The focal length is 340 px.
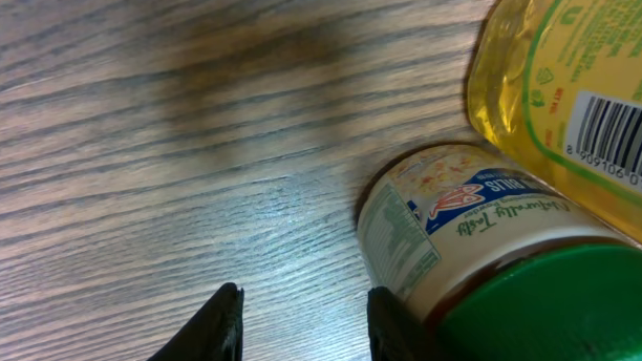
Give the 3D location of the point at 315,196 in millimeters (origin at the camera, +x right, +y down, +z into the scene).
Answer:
(-2, 6, 129)

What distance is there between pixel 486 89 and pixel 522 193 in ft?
0.129

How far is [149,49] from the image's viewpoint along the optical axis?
0.321 ft

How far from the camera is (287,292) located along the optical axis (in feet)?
0.488

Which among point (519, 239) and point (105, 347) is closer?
point (519, 239)

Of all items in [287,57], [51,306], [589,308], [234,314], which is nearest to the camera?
[589,308]

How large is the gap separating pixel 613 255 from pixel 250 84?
3.98 inches

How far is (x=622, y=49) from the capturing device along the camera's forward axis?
0.074m

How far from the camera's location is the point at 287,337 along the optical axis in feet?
0.530

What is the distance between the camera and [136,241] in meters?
0.126

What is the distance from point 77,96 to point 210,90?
0.039m

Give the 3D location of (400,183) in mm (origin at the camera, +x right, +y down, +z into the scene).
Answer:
(27, 1, 116)

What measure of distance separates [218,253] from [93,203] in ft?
0.155

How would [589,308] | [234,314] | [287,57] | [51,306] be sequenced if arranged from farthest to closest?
[51,306], [287,57], [234,314], [589,308]

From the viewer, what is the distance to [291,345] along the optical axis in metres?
0.165

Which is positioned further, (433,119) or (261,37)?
(433,119)

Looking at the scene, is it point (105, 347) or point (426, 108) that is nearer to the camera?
point (426, 108)

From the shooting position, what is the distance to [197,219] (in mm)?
126

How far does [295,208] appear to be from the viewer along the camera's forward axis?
0.130 m

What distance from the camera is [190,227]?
0.127 meters

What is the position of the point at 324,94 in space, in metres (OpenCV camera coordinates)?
(0.001, -0.028, 0.112)

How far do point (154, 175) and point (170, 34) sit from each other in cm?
4.7
